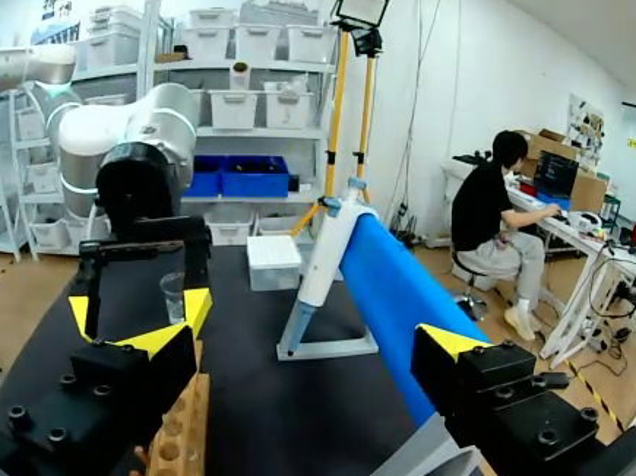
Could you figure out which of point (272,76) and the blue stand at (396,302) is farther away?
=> Point (272,76).
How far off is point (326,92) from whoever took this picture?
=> 2.03 m.
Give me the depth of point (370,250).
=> 0.27 m.
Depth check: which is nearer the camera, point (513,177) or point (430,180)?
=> Point (513,177).
